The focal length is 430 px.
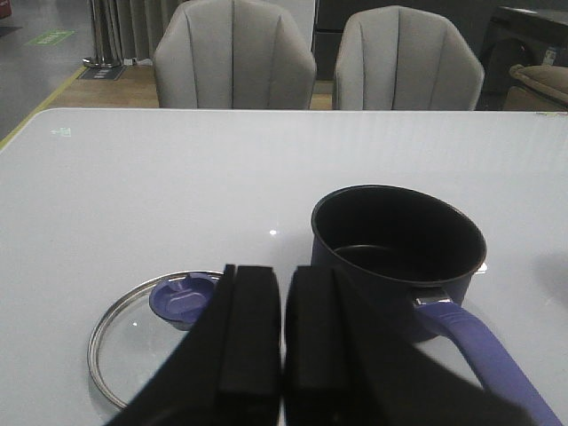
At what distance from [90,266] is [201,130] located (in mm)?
403

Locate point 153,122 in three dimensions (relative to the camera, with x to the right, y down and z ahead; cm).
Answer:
(-25.9, -14.0, 85.7)

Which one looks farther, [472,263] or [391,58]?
[391,58]

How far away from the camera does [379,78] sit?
1.406 metres

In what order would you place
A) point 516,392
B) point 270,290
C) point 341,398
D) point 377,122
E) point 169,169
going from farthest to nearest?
point 377,122
point 169,169
point 516,392
point 270,290
point 341,398

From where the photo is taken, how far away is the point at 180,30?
1.266m

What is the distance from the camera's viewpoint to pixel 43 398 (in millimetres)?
353

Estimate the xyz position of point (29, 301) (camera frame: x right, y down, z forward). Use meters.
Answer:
(-0.257, 0.109, 0.442)

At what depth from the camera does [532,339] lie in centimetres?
43.4

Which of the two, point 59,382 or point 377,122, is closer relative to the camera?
point 59,382

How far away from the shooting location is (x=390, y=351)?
7.4cm

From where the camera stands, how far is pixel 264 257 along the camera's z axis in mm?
515

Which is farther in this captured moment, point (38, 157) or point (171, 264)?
point (38, 157)

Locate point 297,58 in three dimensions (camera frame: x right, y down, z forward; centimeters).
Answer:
(3.9, -40.5, 130.6)

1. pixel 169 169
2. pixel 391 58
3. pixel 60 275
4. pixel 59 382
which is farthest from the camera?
pixel 391 58

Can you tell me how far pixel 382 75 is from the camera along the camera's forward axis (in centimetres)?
140.7

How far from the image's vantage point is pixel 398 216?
1.662 ft

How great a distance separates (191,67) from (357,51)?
0.505 metres

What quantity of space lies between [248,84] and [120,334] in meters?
1.084

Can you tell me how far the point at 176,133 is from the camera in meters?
0.820

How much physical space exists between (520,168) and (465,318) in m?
0.547

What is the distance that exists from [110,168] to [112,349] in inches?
14.26

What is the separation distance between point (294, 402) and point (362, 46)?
1.387 m
